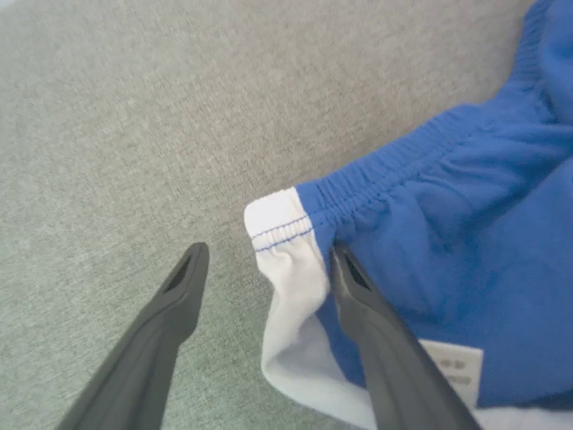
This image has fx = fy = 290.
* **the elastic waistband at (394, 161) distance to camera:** 116mm
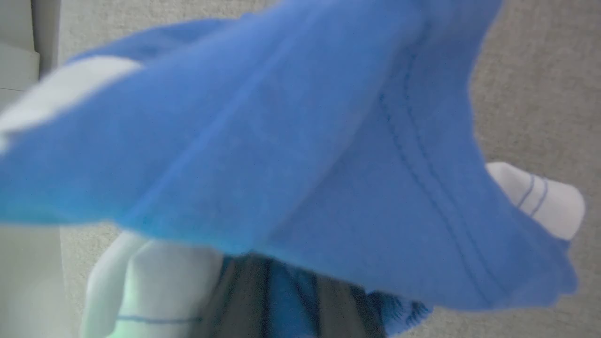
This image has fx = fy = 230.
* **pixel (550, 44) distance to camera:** 80mm
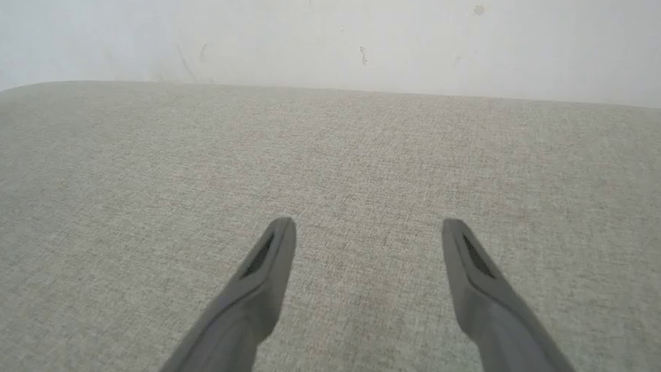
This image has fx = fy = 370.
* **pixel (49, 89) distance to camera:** 450mm
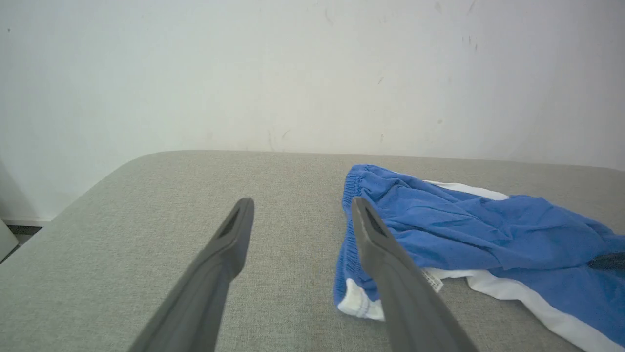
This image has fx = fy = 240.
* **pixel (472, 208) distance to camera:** 256mm
